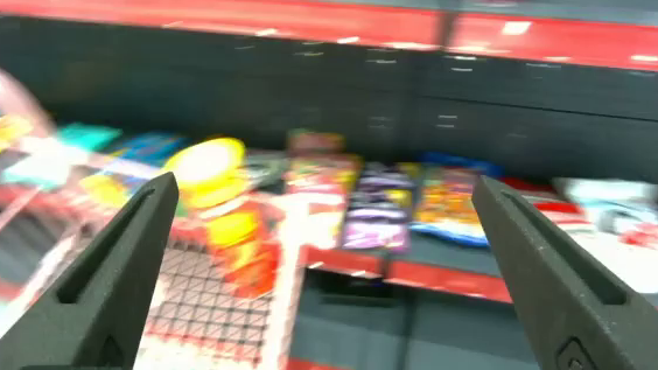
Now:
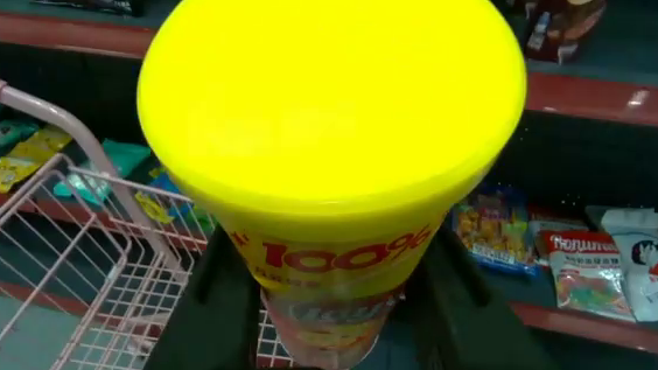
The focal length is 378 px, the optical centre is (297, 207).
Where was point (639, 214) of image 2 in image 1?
[609, 184]
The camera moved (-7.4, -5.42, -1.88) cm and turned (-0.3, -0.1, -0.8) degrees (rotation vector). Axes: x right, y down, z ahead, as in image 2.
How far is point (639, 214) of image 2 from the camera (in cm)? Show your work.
Match in image 1: (609, 184)
Lens distortion: too large to triangulate
Depth by eye: about 74.3 cm
